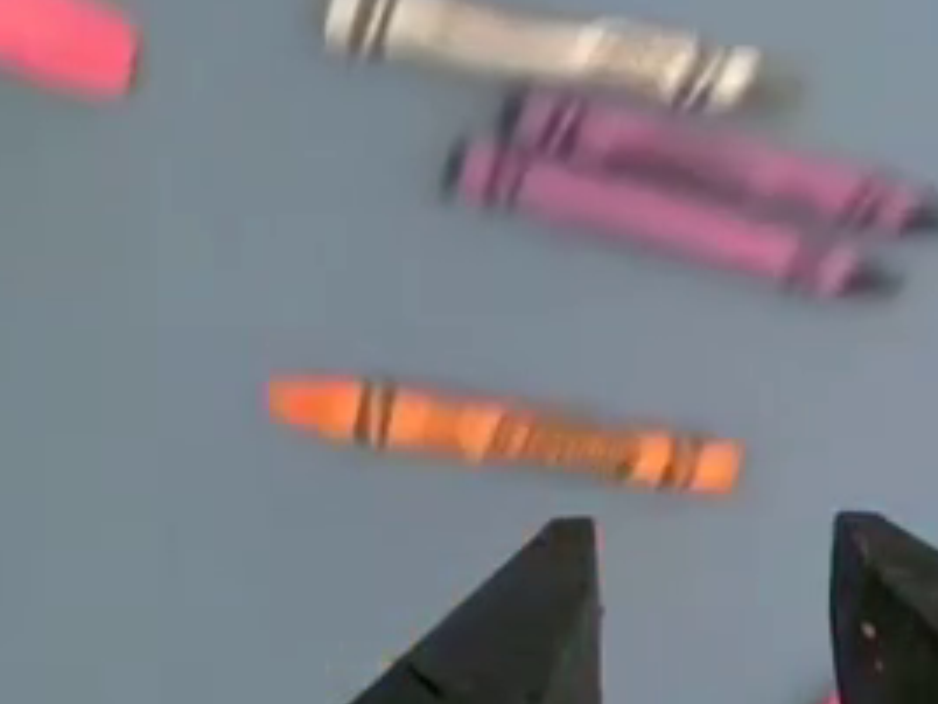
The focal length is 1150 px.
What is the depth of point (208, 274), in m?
0.211
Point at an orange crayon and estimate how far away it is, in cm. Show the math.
Location: (362, 411)
Edges: (272, 399), (739, 468)
Apparent span = √((739 − 272)² + (468 − 399)²) = 472 px
True span ≈ 9.2 cm
Distance from the camera = focal length × true span / apparent span = 1150 × 9.2 / 472 = 22.4 cm
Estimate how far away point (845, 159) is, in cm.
22.3
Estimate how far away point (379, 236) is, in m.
0.214
